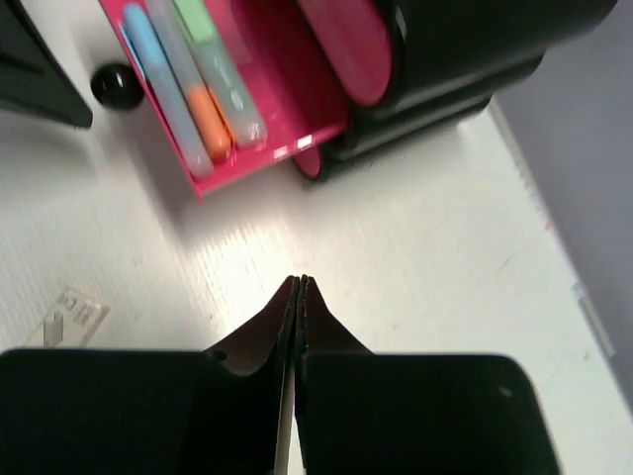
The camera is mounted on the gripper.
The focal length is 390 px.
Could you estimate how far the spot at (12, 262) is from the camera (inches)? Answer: around 10.6 inches
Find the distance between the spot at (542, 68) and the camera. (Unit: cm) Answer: around 39.4 centimetres
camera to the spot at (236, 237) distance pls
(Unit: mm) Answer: around 320 millimetres
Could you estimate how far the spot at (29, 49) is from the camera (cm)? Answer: around 21.0 centimetres
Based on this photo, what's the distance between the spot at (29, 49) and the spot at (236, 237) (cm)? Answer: around 17.5 centimetres
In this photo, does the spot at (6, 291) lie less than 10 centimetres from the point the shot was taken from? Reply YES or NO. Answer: NO
